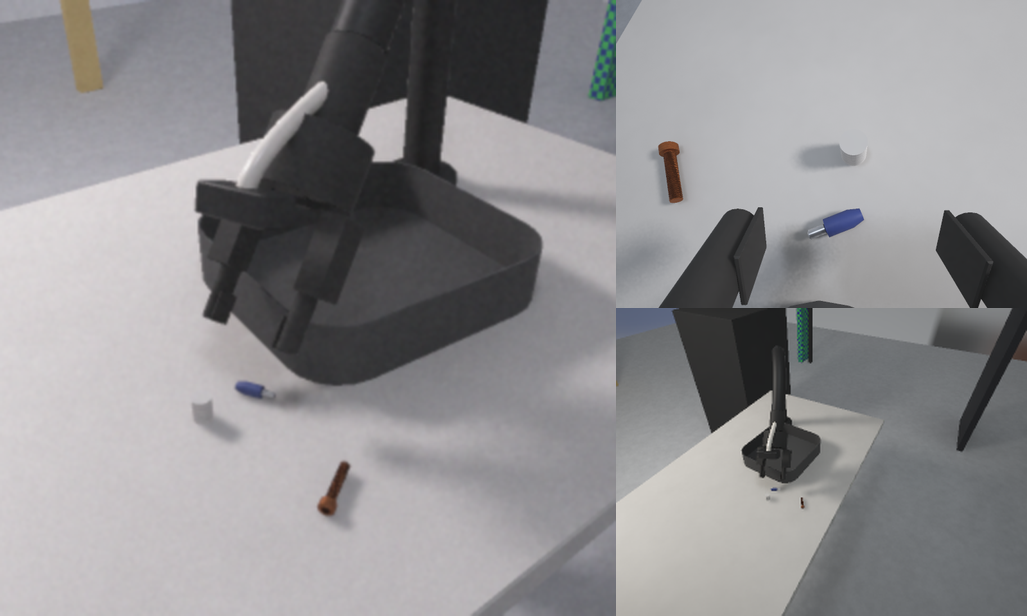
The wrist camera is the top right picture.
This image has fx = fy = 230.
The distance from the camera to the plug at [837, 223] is 13.0 cm.
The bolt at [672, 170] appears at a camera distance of 15.7 cm.
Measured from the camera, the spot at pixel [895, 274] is 12.8 cm away.
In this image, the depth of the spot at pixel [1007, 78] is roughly 15.7 cm.
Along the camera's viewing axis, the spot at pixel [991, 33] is 17.0 cm out.
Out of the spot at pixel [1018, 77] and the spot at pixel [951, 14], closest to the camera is the spot at pixel [1018, 77].
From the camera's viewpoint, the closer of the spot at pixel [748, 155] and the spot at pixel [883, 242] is the spot at pixel [883, 242].
